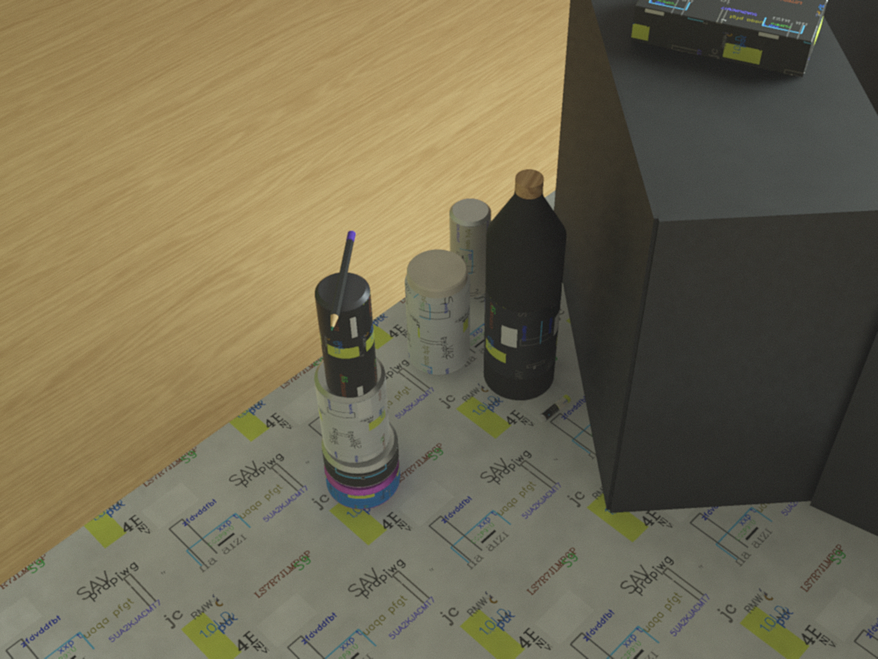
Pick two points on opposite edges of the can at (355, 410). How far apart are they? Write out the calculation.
Physical span ≈ 7.1 cm
Opposite edges: (319, 413), (387, 408)
Span in the image = √((387 − 319)² + (413 − 408)²) = 68 px
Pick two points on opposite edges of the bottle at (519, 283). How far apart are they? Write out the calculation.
Physical span ≈ 8.6 cm
Opposite edges: (485, 281), (561, 287)
Span in the image = √((561 − 485)² + (287 − 281)²) = 76 px
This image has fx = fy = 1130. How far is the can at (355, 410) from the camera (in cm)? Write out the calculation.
Depth = focal length × physical span ÷ span in the image = 1130 × 7.1 ÷ 68 = 118.0 cm
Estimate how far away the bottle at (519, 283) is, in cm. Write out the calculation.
Depth = focal length × physical span ÷ span in the image = 1130 × 8.6 ÷ 76 = 127.9 cm
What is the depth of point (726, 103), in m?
1.066
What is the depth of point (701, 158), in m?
1.010
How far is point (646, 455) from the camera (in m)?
1.194
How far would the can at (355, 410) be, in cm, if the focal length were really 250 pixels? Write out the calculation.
Depth = focal length × physical span ÷ span in the image = 250 × 7.1 ÷ 68 = 26.1 cm
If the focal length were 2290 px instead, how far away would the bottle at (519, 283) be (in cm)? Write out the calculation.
Depth = focal length × physical span ÷ span in the image = 2290 × 8.6 ÷ 76 = 259.1 cm
